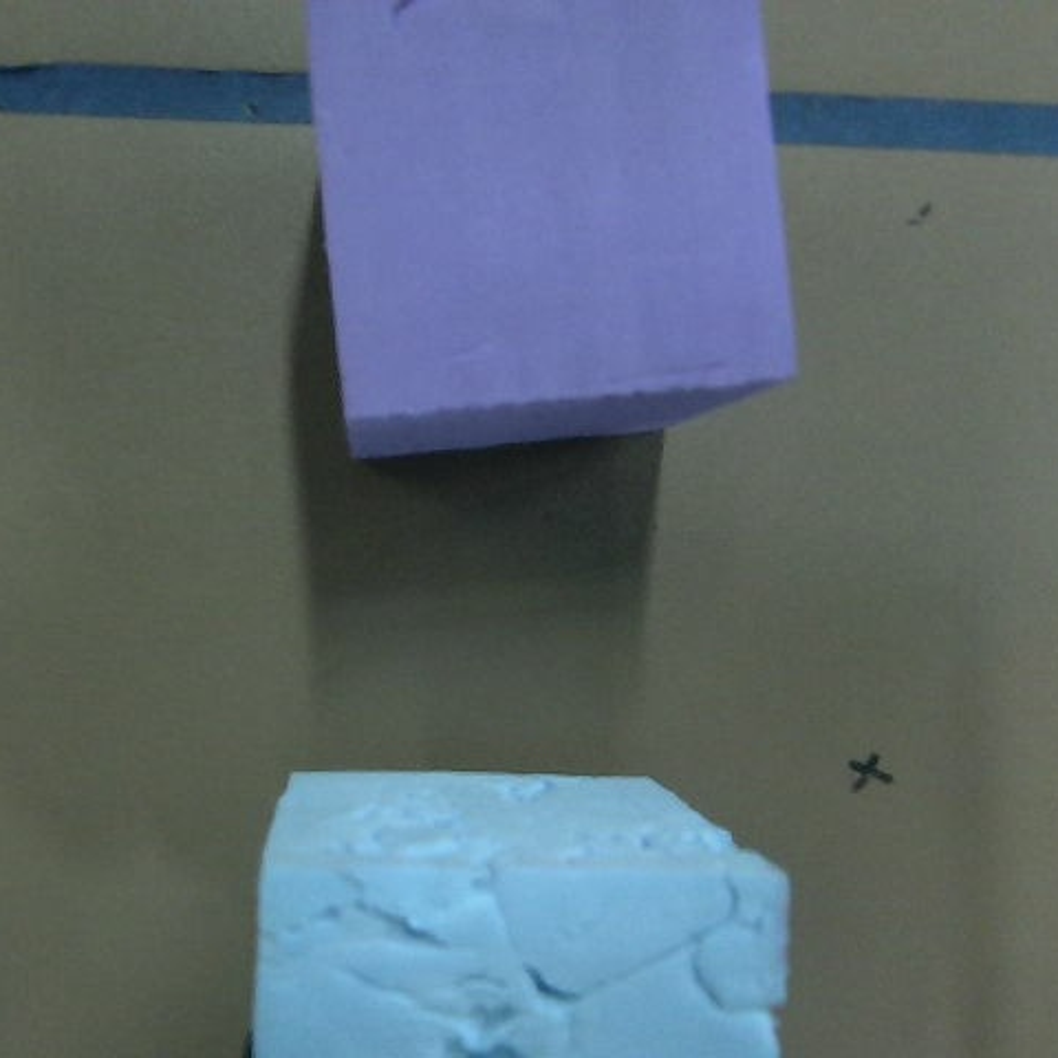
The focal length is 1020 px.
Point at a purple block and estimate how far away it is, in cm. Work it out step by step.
Pixel: (554, 221)
Edge pixels: (327, 230), (777, 188)
Size in the image = sqrt((777 - 327)^2 + (230 - 188)^2) = 452 px
Actual size: about 5.9 cm
Distance = focal length * actual size / size in the image = 1020 * 5.9 / 452 = 13.3 cm
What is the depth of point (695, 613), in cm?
19.2
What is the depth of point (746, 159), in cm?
13.3
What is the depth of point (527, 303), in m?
0.132
